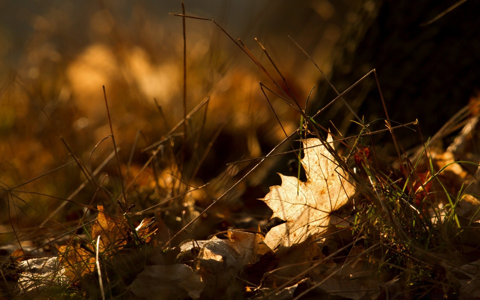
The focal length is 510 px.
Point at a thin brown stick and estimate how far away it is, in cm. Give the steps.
Position in the image: (317, 145)
Endpoints: (226, 164), (416, 121)
Size in the image = √((416 - 226)² + (164 - 121)²) = 195 px
Actual size ≈ 16.5 cm
Depth = focal length × actual size / size in the image = 510 × 16.5 / 195 = 43.2 cm
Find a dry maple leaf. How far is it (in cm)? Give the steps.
Position in the image: (308, 197)
Endpoints: (274, 249), (331, 138)
Size in the image = √((331 - 274)² + (249 - 138)²) = 125 px
Actual size ≈ 10.8 cm
Depth = focal length × actual size / size in the image = 510 × 10.8 / 125 = 44.1 cm
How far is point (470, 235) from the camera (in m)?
0.425
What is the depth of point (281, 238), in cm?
43.8
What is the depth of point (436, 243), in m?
0.421
